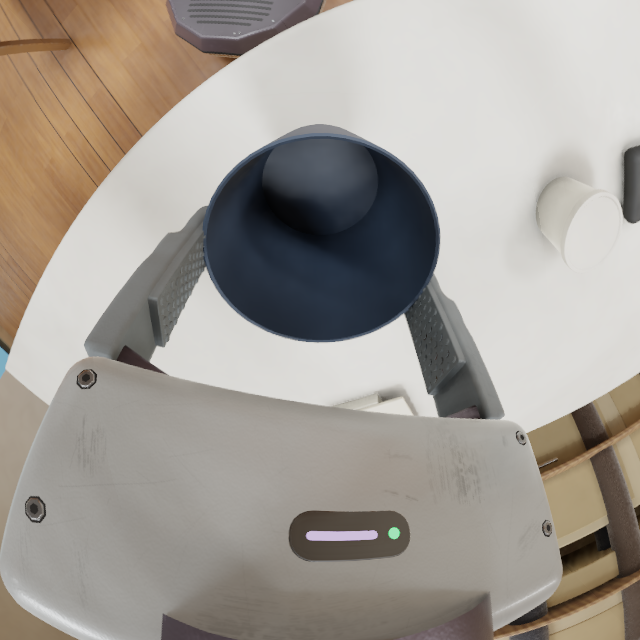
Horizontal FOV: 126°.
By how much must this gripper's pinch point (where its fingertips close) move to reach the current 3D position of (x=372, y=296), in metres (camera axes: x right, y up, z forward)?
(0.031, -0.023, 0.016)

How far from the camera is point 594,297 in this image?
1.265 ft

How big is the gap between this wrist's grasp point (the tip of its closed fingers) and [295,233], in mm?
86

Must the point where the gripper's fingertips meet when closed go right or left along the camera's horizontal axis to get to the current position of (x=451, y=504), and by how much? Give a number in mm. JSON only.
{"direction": "right", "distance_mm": 25}

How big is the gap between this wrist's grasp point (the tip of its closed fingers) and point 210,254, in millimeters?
52

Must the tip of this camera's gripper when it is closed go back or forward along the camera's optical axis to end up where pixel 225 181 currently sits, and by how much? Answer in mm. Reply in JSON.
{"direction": "back", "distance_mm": 50}

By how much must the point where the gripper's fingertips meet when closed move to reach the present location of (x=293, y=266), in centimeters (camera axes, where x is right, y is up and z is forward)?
(-1.5, -0.1, 4.7)

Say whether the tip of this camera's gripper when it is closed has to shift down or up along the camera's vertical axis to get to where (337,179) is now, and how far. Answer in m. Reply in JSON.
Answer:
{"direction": "up", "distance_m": 0.067}

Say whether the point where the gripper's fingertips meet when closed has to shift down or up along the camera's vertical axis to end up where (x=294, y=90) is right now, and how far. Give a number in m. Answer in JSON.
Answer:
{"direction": "up", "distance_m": 0.189}

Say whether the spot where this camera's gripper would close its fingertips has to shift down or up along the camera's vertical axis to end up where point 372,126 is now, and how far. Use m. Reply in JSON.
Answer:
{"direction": "up", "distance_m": 0.161}

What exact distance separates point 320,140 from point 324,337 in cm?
13.6

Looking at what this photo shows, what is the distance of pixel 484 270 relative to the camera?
14.26 inches

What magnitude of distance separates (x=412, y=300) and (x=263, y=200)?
0.136m

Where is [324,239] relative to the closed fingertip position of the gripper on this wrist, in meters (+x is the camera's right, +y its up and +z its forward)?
(0.006, 0.027, 0.079)

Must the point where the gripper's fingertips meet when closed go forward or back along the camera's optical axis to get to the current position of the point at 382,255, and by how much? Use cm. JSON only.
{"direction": "forward", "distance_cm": 2.8}

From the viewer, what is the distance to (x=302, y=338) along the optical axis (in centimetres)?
14.8

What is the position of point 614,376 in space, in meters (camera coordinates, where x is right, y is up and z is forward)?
(0.987, -0.189, 0.598)

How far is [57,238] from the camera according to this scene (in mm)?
1218

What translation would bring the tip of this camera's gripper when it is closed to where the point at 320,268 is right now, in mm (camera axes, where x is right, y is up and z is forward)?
(2, -1, 51)

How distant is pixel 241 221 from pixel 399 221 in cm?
9.1
